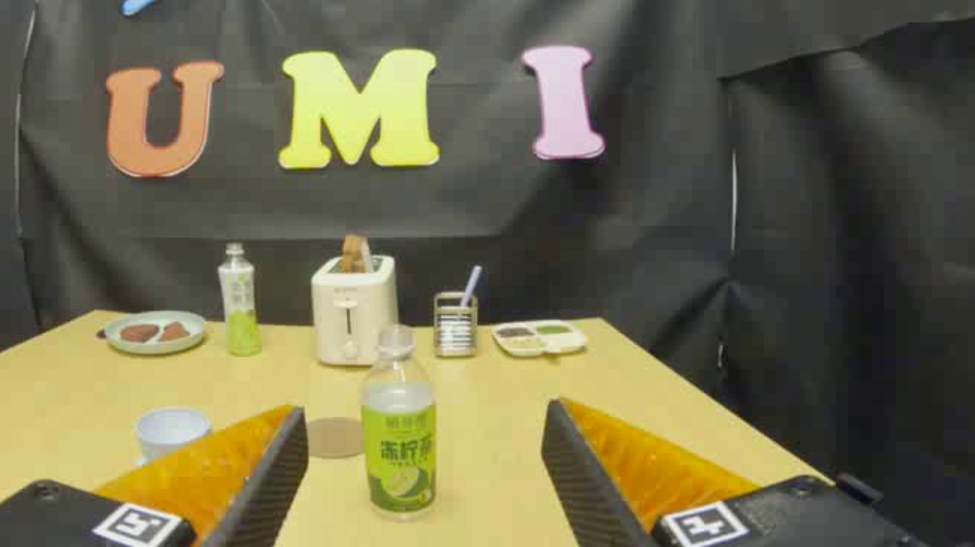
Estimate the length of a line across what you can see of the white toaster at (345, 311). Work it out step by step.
Actual size ≈ 12.8 cm
Opposite edges: (313, 313), (397, 308)
Apparent size = √((397 - 313)² + (313 - 308)²) = 84 px
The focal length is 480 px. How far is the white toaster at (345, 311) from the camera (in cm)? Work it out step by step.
Depth = focal length · actual size / apparent size = 480 · 12.8 / 84 = 73.1 cm
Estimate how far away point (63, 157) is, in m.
0.94
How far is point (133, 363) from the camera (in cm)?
63.6
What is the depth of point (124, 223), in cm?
95.8
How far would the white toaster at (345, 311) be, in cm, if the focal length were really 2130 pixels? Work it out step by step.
Depth = focal length · actual size / apparent size = 2130 · 12.8 / 84 = 324.6 cm
